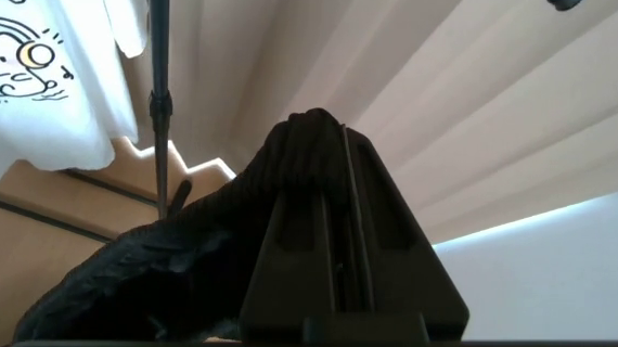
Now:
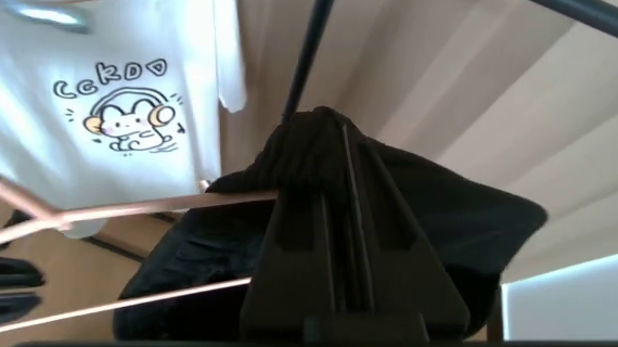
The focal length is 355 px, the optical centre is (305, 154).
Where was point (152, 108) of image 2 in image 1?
[19, 45]
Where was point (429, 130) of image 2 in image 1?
[351, 87]
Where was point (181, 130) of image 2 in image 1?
[68, 75]
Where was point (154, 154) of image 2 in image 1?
[38, 102]
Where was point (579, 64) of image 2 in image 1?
[493, 18]
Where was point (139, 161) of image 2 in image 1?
[20, 109]
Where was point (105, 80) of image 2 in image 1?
out of view
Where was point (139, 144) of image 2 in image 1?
[14, 89]
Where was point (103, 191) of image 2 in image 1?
out of view
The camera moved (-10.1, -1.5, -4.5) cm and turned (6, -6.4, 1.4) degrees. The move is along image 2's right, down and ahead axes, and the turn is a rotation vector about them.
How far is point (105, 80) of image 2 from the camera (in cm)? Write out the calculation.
Match in image 1: out of view, so can't triangulate
Depth ≈ 55.4 cm
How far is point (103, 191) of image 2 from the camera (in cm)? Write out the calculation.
Match in image 1: out of view, so can't triangulate
Depth ≈ 82.0 cm
